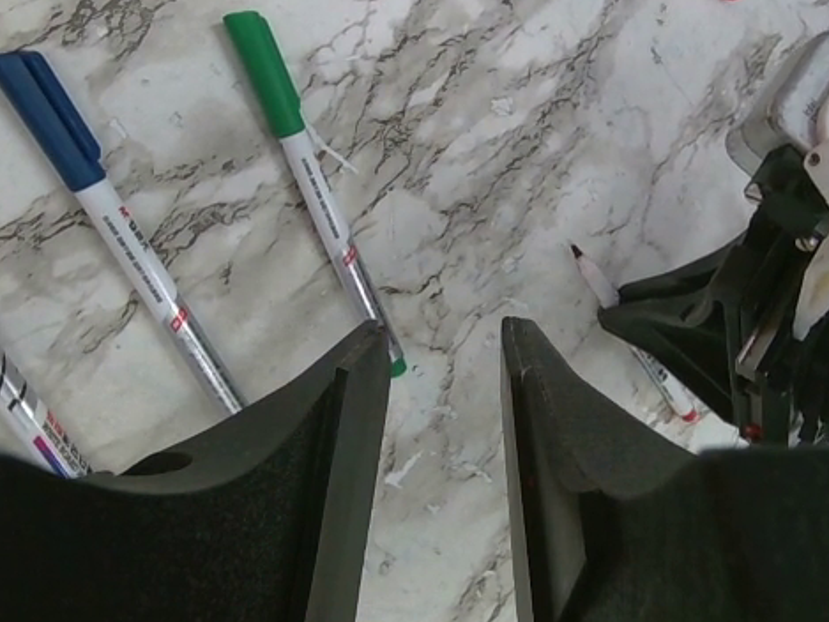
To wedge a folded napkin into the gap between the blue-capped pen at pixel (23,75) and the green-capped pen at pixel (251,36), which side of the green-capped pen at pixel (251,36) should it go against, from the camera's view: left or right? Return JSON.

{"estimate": "left"}

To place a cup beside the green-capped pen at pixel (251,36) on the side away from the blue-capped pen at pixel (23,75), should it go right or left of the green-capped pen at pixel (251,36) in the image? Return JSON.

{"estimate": "right"}

